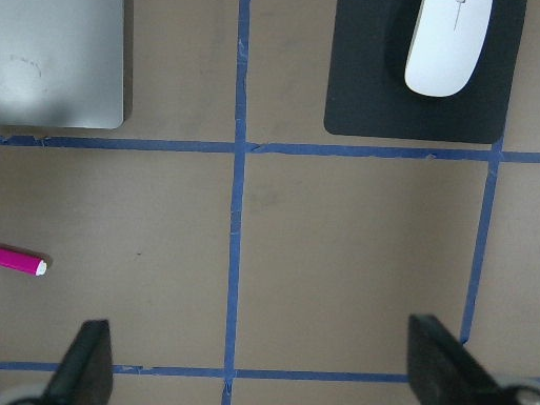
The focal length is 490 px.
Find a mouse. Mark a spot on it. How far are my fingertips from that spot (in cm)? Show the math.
Where the fingertips would meet: pixel (257, 332), depth ≈ 16.0 cm
Mouse: pixel (455, 11), depth ≈ 40.2 cm
Forward = object depth - fingertip depth = 40.2 - 16.0 = 24.2 cm
Right of the fingertips ≈ 18.1 cm
Down from the fingertips ≈ -17.5 cm
Straight-line distance = sqrt(forward^2 + right^2 + down^2) = sqrt(24.2^2 + 18.1^2 + (-17.5)^2) = 34.9 cm
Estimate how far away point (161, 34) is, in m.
0.429
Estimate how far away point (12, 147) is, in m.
0.452
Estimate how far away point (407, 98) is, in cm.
44.2
